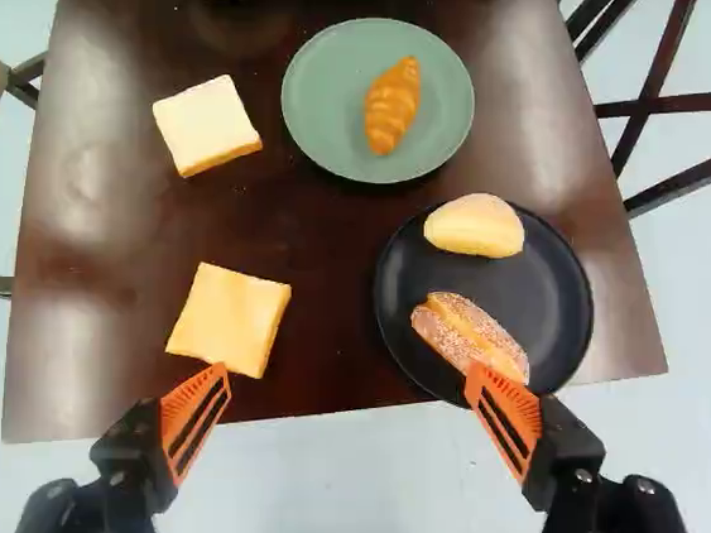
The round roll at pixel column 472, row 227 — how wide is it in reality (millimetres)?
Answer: Approximately 66 millimetres.
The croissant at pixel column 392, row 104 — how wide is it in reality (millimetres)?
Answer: Approximately 66 millimetres.
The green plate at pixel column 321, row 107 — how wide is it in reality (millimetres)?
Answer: Approximately 259 millimetres.
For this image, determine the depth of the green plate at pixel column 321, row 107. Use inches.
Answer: Approximately 16.0 inches.
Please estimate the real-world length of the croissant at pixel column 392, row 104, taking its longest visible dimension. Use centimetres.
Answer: Approximately 11.3 centimetres.
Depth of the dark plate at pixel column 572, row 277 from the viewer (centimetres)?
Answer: Approximately 36.3 centimetres.
